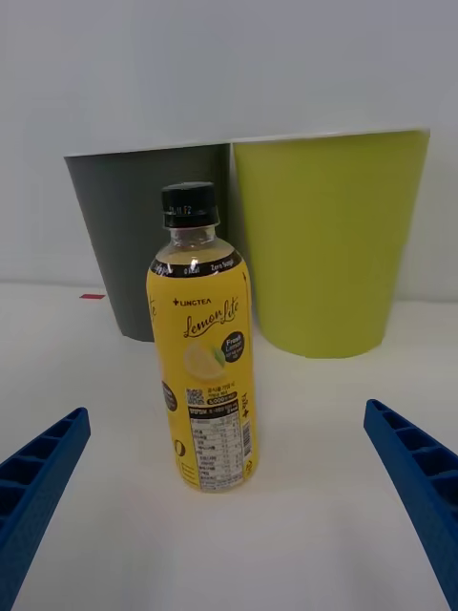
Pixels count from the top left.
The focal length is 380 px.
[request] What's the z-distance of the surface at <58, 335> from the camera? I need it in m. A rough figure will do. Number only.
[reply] 0.52
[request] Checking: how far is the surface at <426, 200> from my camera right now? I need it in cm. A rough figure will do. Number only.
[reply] 48
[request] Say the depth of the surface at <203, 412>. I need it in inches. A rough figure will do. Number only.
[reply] 9
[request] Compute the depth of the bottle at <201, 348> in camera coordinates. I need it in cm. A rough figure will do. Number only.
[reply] 22
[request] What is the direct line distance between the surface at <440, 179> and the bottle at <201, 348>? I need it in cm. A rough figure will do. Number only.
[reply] 42
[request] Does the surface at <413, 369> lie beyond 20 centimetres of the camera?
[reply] Yes.
